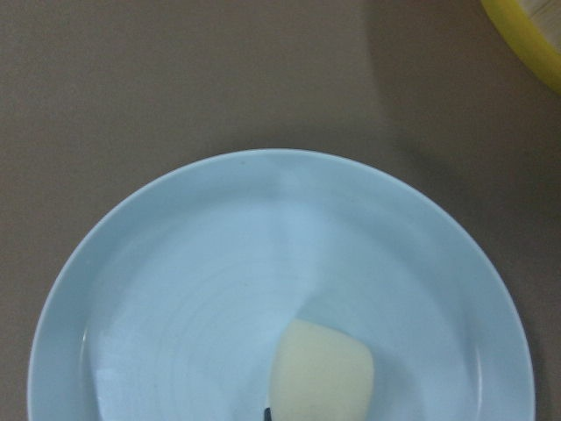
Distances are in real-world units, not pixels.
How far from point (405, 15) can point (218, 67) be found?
8.0 centimetres

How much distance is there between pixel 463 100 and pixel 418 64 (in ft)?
0.076

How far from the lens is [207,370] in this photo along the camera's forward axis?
16.6 cm

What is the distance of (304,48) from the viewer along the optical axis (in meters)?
0.169

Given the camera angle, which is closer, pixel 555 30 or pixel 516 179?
pixel 555 30

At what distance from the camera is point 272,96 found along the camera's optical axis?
16.9cm

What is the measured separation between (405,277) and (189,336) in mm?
90

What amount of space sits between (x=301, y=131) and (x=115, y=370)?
0.124 m

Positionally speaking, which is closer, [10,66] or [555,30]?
[555,30]

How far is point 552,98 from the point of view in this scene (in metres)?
0.163

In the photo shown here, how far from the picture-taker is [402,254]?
160mm

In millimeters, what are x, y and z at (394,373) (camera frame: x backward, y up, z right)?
(-162, -64, 45)

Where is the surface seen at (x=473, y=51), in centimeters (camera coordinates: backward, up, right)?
(-16.5, 6.5, 7.9)

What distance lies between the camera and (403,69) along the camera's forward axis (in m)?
0.167

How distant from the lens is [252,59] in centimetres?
17.0

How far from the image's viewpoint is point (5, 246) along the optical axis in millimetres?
175

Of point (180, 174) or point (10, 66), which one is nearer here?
point (180, 174)

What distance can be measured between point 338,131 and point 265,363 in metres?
0.100

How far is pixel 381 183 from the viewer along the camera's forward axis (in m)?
0.148

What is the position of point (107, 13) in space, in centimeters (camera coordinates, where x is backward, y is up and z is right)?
(-17.2, 8.4, -7.3)

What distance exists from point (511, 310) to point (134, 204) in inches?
5.51
